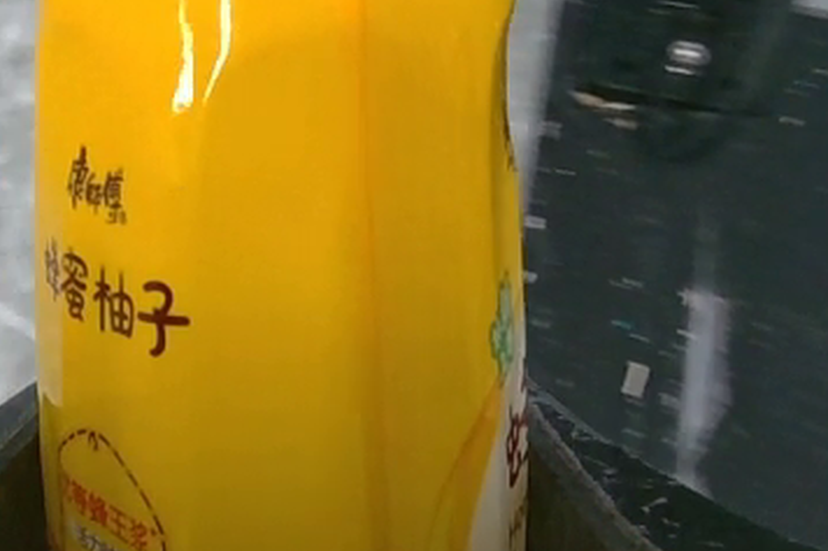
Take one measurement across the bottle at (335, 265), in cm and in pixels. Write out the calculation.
True span ~ 4.8 cm
Edge pixels: (38, 265), (519, 265)
Apparent span = 519 - 38 = 481 px
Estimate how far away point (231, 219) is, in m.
0.08
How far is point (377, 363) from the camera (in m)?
0.08
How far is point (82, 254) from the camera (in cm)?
8.3
